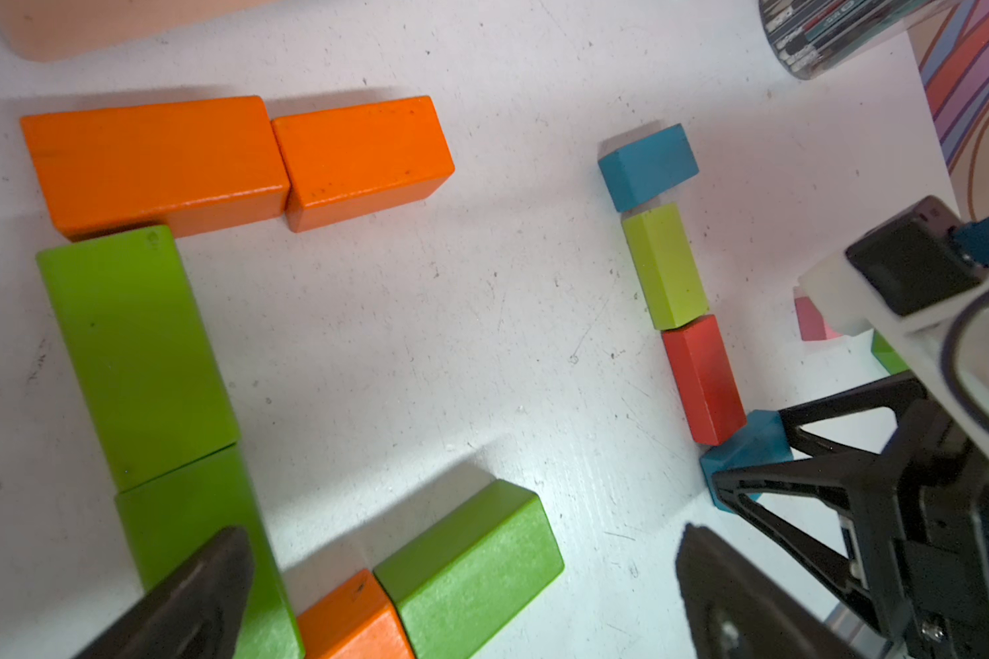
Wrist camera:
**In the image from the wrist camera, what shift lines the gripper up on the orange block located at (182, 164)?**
left: 3.0 inches / up: 2.5 inches

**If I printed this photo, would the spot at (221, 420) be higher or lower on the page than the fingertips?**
higher

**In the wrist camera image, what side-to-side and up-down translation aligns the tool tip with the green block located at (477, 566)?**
right: 0.2 inches / down: 2.0 inches

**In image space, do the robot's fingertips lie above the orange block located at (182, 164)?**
no

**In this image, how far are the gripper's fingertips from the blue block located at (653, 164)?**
8.3 inches

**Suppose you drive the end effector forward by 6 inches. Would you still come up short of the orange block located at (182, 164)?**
no

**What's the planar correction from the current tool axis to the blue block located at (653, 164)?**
right: 4.1 inches / up: 1.7 inches

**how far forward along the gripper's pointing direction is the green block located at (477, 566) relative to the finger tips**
1.3 inches

